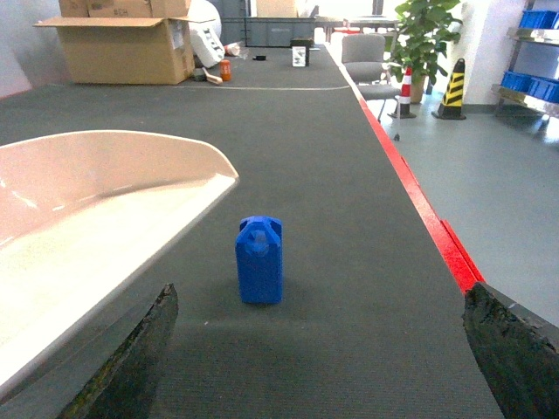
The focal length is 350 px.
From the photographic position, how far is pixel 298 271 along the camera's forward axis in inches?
17.14

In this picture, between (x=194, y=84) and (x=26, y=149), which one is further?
(x=194, y=84)

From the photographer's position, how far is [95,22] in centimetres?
131.1

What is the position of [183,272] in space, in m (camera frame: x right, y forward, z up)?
(-0.126, 0.431, -0.069)

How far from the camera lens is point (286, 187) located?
64.9cm

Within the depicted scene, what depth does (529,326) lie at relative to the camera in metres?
0.080

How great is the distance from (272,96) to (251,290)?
1036mm

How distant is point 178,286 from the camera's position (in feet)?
1.343

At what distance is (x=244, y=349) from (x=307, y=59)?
1.857 metres

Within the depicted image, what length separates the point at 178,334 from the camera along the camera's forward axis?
0.351 m

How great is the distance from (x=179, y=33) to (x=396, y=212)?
131.6cm

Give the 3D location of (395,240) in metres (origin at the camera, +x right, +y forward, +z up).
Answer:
(0.153, 0.495, -0.033)

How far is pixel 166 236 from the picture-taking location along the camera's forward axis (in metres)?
0.228

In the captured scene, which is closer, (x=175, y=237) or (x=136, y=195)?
(x=175, y=237)

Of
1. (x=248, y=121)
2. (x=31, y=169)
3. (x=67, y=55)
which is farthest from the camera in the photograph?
(x=67, y=55)

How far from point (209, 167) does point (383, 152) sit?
1.940 feet

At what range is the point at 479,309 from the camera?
3.57 inches
